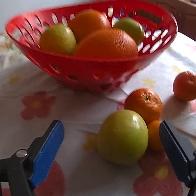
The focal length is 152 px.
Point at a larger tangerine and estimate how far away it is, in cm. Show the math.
Pixel: (144, 102)
Edges: (130, 93), (160, 115)
Size in the image = √((160 - 130)² + (115 - 93)²) = 37 px
True size ≈ 4.2 cm
Distance = focal length × true size / size in the image = 152 × 4.2 / 37 = 17.3 cm
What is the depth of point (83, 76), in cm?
14.4
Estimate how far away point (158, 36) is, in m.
0.221
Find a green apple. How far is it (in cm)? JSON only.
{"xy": [123, 137], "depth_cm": 12.2}
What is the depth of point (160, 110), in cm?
16.2
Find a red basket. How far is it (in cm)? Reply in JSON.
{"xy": [89, 69], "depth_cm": 12.9}
